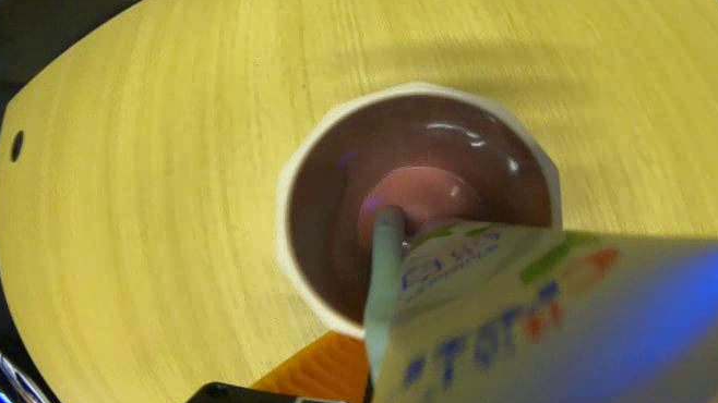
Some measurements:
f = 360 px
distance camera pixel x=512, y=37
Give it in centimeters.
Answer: It's 20.3 centimeters away.
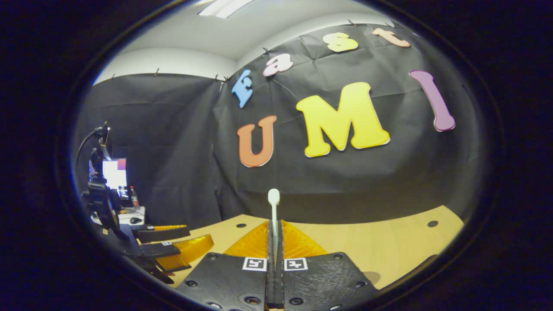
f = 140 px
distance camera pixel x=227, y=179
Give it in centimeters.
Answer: It's 99.3 centimeters away.
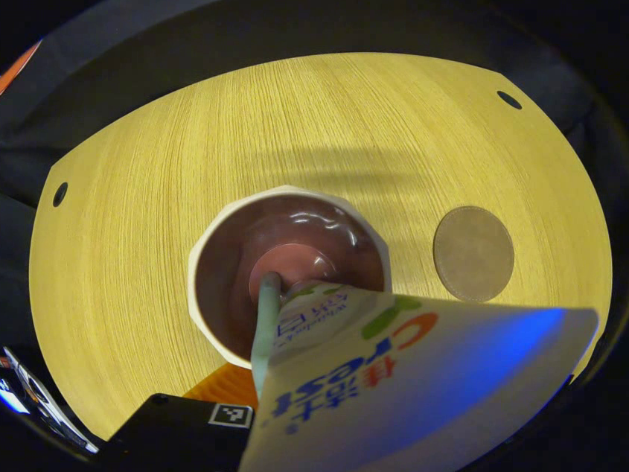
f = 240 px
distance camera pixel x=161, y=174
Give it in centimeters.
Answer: It's 30.7 centimeters away.
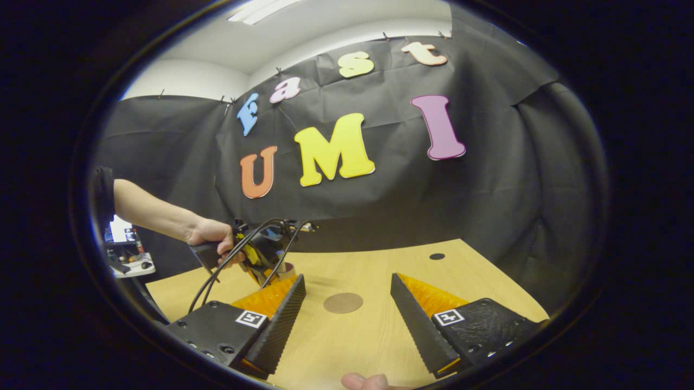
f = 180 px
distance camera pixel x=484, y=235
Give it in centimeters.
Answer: It's 51.3 centimeters away.
